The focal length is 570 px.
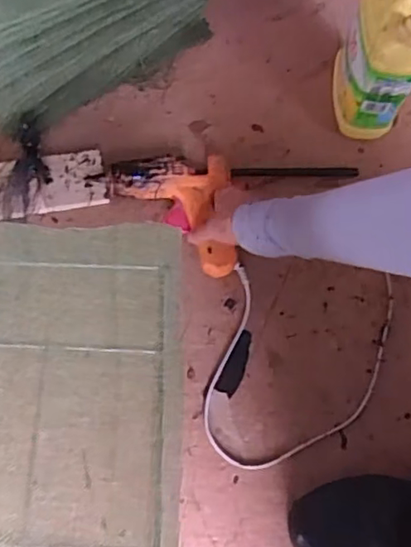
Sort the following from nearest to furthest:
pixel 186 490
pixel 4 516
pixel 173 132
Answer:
pixel 4 516 < pixel 186 490 < pixel 173 132

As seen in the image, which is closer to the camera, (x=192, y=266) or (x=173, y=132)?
(x=192, y=266)

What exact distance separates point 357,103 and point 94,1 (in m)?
0.350

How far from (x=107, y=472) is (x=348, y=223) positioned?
0.907ft

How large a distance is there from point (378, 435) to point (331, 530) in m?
0.121

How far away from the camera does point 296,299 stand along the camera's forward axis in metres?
0.702

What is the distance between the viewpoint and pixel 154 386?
0.390m

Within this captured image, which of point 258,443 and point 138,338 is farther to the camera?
point 258,443

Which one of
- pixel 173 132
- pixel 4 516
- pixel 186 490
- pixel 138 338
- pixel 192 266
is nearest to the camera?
pixel 4 516

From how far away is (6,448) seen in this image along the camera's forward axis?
0.361m

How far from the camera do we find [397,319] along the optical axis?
702 mm

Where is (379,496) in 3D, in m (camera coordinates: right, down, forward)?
(0.168, 0.216, 0.600)

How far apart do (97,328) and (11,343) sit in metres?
0.059

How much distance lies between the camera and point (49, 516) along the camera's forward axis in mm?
357

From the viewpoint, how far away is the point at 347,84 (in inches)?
28.97

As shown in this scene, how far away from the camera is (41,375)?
381 mm

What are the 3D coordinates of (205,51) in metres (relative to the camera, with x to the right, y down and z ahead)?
(0.001, -0.336, 0.828)

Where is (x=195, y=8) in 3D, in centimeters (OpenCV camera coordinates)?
(-1.5, -39.0, 79.7)

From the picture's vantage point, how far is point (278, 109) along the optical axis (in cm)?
81.4

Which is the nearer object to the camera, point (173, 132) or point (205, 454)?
point (205, 454)

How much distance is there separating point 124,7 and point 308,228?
0.390 m

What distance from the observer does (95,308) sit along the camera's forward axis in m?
0.403

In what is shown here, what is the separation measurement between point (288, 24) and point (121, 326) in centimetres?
66.6
